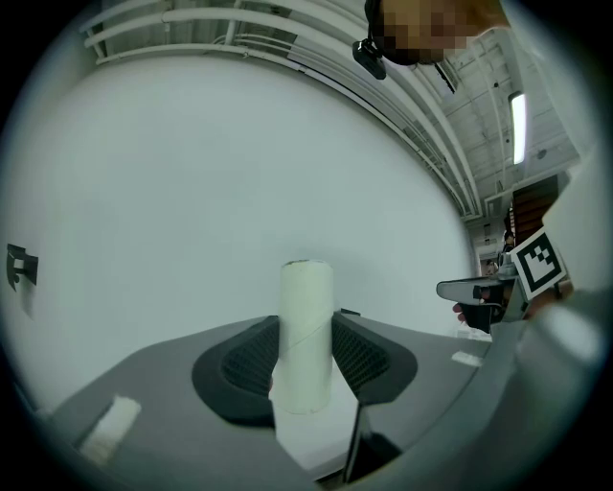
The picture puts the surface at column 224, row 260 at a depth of 331 mm.
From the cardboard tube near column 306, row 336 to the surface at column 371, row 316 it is 505 mm.
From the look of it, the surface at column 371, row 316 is 488 mm from the camera.
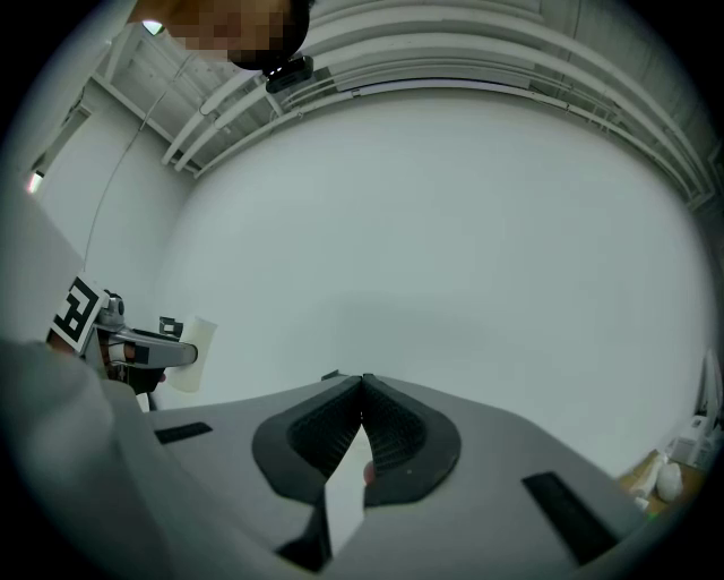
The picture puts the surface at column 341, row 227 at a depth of 507 mm.
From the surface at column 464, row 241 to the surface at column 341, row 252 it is 333 mm.
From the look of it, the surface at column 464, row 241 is 386 mm from the camera.
